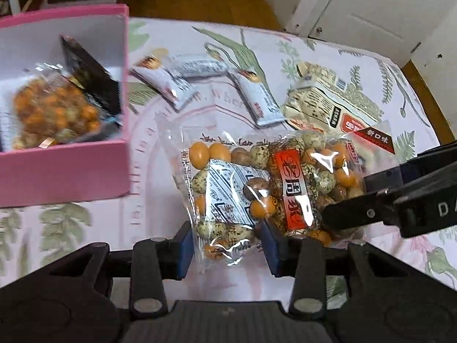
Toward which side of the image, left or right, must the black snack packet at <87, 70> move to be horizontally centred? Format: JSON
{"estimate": "right"}
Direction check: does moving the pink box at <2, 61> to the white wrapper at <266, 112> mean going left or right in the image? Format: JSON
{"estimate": "right"}
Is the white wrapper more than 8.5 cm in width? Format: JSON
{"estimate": false}
